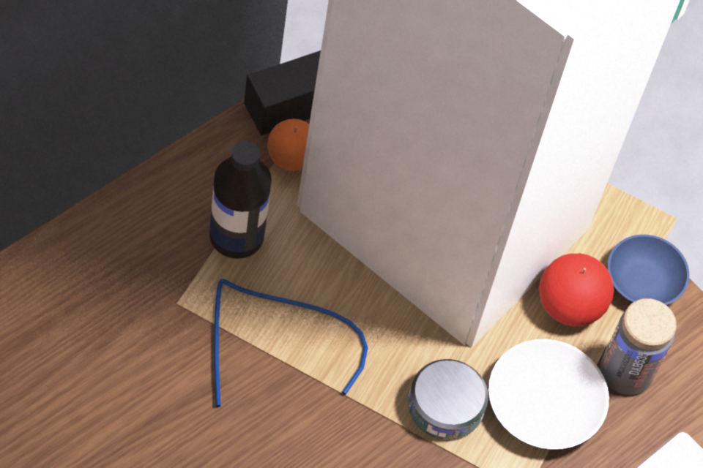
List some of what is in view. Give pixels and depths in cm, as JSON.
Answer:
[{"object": "bowl", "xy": [648, 269], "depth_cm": 241.0}]

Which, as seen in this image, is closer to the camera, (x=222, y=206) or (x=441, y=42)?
(x=441, y=42)

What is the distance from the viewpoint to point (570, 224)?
2.338 m

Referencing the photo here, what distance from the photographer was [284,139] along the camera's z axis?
239.1 cm

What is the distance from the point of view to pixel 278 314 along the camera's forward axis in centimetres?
233.7

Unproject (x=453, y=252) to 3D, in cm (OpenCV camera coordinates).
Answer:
(10.9, 2.0, 221.8)

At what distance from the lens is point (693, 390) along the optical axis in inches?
92.28

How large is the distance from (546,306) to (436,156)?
0.303 metres

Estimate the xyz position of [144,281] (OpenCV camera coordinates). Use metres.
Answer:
(-0.232, 0.054, 2.342)

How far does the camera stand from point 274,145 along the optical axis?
94.35 inches

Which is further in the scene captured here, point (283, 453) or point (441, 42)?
point (283, 453)

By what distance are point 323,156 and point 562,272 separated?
297 mm

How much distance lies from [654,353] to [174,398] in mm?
522

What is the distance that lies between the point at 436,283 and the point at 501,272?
10.5 centimetres

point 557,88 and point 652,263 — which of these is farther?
point 652,263

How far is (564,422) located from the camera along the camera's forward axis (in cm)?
230.1

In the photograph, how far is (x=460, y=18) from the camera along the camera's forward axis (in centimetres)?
192.2

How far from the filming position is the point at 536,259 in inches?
90.90
